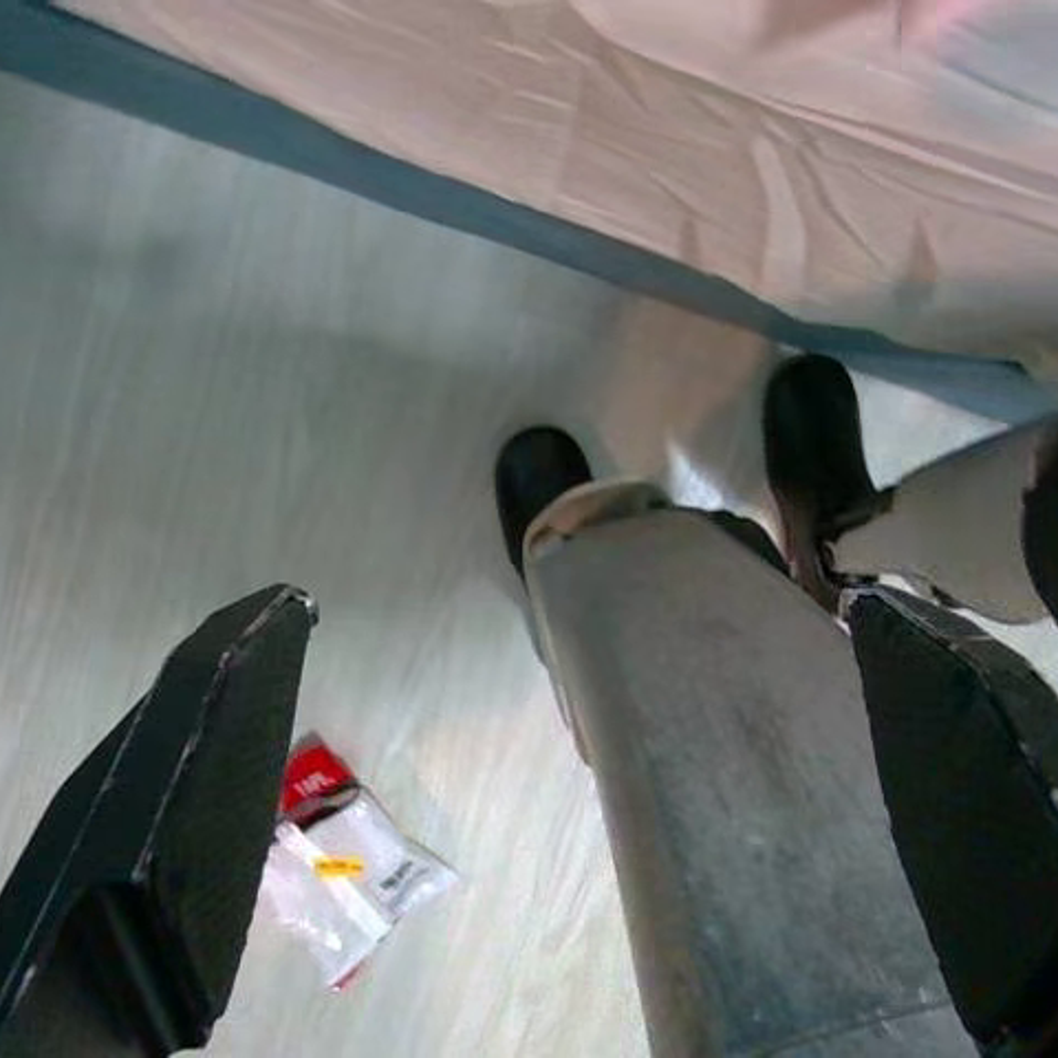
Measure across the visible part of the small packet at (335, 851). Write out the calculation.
True size ≈ 11.4 cm
Edge pixels: (273, 914), (379, 808)
Size in the image = √((379 − 273)² + (914 − 808)²) = 150 px
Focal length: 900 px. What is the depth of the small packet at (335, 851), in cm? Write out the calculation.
Depth = focal length × true size / size in the image = 900 × 11.4 / 150 = 68.4 cm
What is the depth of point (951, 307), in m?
0.358
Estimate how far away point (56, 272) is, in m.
0.586
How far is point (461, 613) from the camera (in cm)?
65.9
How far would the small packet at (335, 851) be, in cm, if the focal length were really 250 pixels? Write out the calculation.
Depth = focal length × true size / size in the image = 250 × 11.4 / 150 = 19.0 cm
